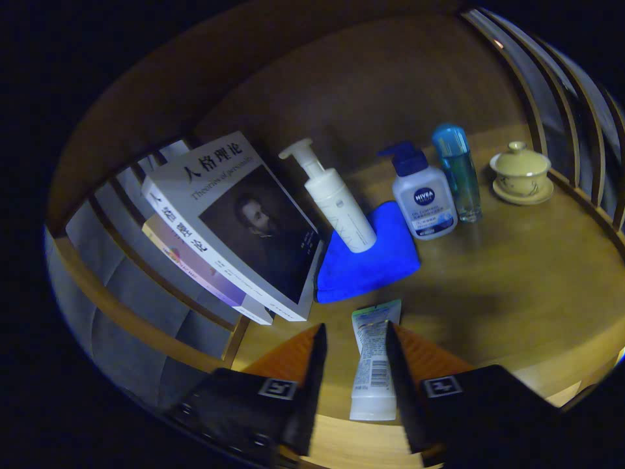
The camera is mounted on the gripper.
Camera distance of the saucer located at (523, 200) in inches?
Looks like 6.3 inches.

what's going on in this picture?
a gripper is reaching toward a squeeze tube on a wooden surface, with books, a few bottles, a blue cloth and a lidded cup around it.

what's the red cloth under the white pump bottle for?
the cloth there is actually blue, not red, and it just seems to be lying flat under the bottle.

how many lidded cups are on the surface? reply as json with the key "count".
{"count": 1}

